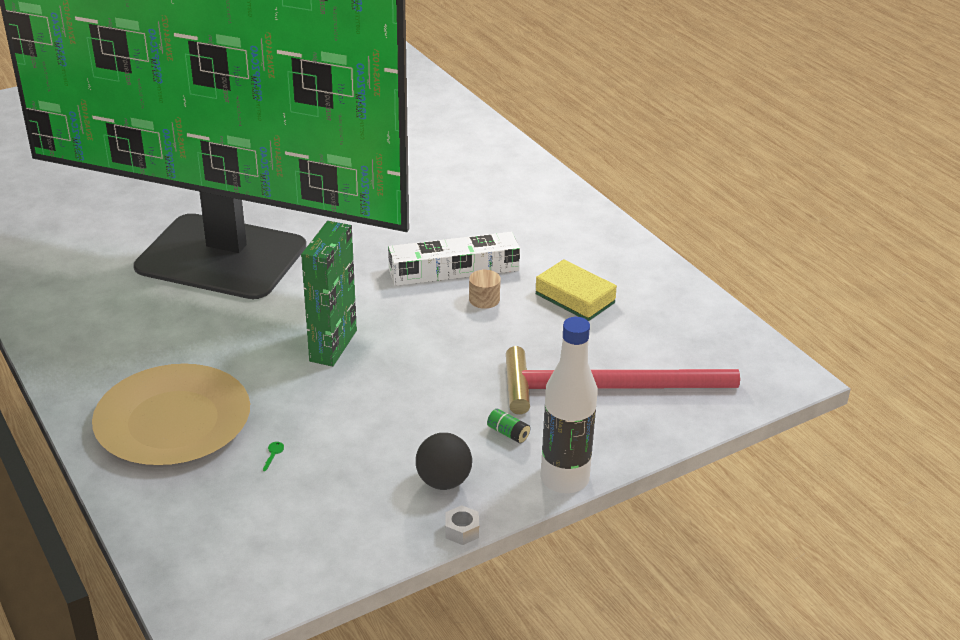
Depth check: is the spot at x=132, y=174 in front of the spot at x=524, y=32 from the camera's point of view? yes
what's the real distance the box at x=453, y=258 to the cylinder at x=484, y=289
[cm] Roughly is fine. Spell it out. nine centimetres
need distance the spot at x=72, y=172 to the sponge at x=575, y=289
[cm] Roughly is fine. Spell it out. eighty-eight centimetres
